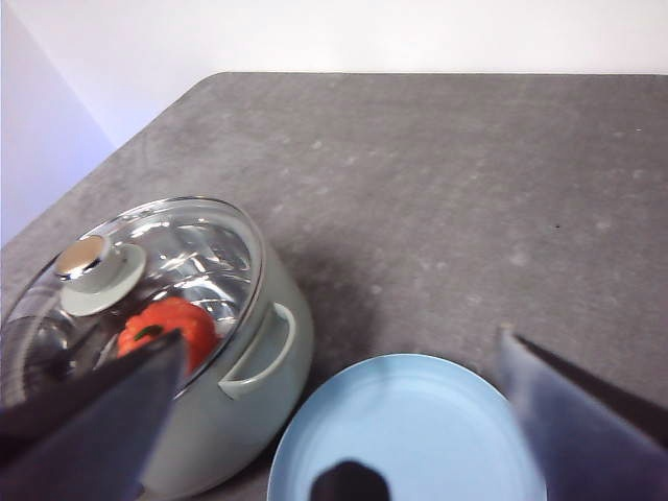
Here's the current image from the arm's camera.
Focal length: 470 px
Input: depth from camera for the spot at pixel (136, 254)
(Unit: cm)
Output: 36.2
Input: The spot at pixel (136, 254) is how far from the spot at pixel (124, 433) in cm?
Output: 30.4
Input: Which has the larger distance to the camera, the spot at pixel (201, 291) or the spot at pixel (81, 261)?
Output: spot at pixel (201, 291)
